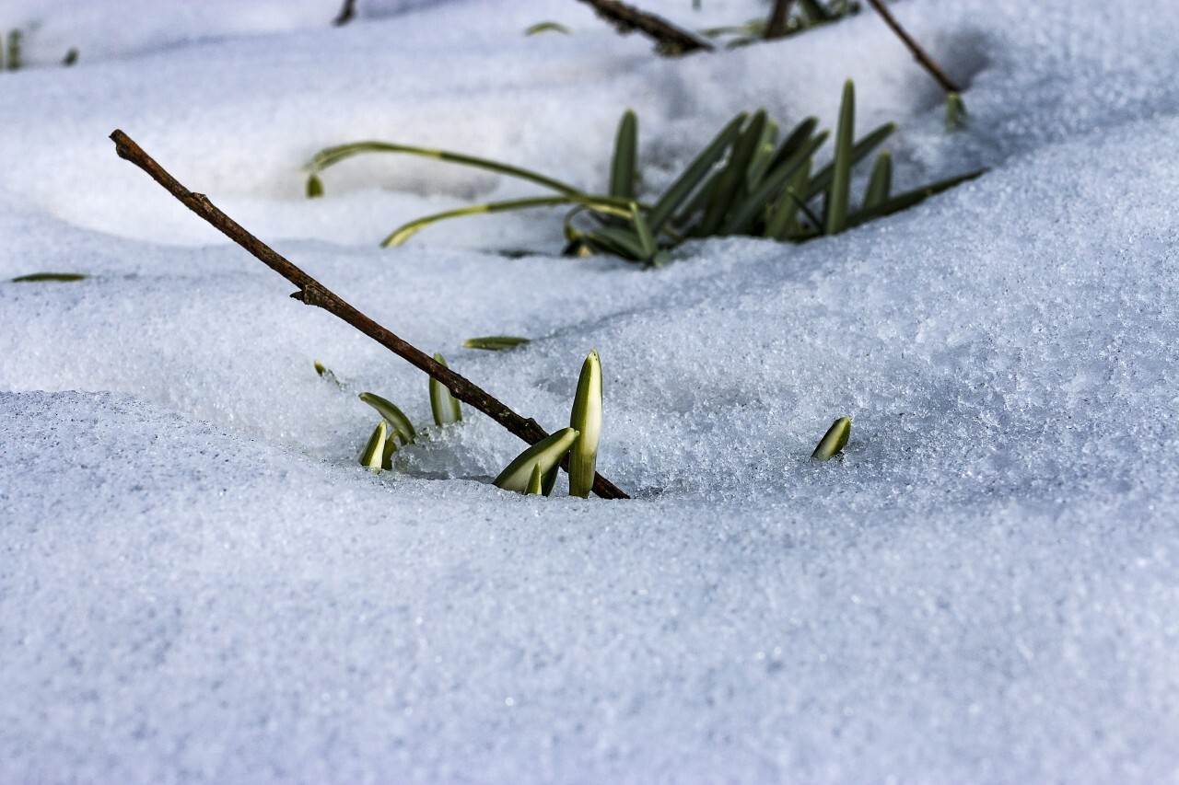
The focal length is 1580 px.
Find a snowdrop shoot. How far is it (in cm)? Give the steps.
Location: (586, 427)
Edge pixels: (580, 495), (592, 351)
Span in the image = √((592 − 580)² + (495 − 351)²) = 144 px
Real span ≈ 3.2 cm
Distance from the camera = focal length × real span / span in the image = 1580 × 3.2 / 144 = 35.1 cm
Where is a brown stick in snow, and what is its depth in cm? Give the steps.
Location: (337, 305)
Edge pixels: (110, 138), (624, 495)
Span in the image = √((624 − 110)² + (495 − 138)²) = 626 px
Real span ≈ 13.2 cm
Distance from the camera = focal length × real span / span in the image = 1580 × 13.2 / 626 = 33.3 cm
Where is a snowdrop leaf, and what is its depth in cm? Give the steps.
Location: (506, 208)
Edge pixels: (381, 240), (626, 202)
Span in the image = √((626 − 381)² + (240 − 202)²) = 248 px
Real span ≈ 7.7 cm
Distance from the camera = focal length × real span / span in the image = 1580 × 7.7 / 248 = 49.1 cm
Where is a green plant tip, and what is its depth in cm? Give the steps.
Location: (842, 164)
Edge pixels: (834, 234), (850, 80)
Span in the image = √((850 − 834)² + (234 − 80)²) = 155 px
Real span ≈ 4.6 cm
Distance from the camera = focal length × real span / span in the image = 1580 × 4.6 / 155 = 46.9 cm
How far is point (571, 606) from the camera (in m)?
0.311
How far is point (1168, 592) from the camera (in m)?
0.299
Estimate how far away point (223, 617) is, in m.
0.309
